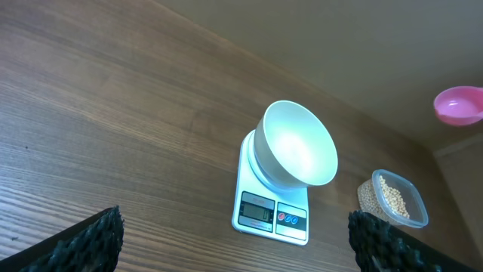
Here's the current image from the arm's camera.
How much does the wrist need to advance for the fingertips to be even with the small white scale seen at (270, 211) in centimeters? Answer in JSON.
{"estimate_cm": 25.2}
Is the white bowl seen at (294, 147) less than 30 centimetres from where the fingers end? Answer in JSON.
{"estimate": false}
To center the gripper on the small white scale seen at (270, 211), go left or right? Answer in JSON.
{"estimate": "right"}
